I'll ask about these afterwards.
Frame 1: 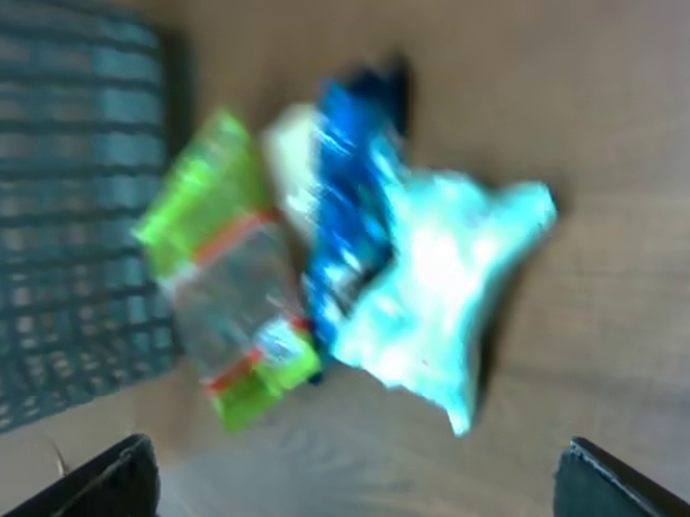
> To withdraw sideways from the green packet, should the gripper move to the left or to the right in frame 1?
Right.
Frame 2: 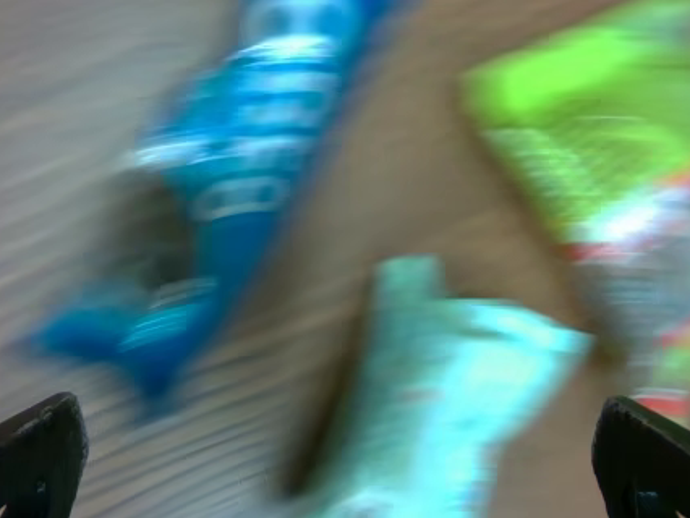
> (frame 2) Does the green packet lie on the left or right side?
Right.
